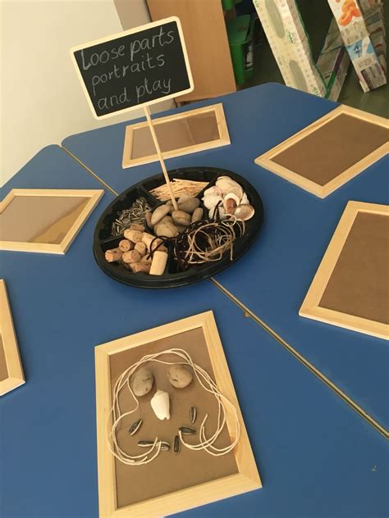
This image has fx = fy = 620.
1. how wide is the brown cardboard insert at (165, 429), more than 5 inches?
Yes.
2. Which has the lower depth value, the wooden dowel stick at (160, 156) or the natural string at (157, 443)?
The natural string.
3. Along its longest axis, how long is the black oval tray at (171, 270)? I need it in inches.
About 13.6 inches.
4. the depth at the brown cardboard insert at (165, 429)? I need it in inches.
About 39.0 inches.
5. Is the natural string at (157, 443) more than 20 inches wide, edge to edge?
No.
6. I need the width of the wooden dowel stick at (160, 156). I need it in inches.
About 0.3 inches.
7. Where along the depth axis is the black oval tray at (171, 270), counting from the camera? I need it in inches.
About 47.4 inches.
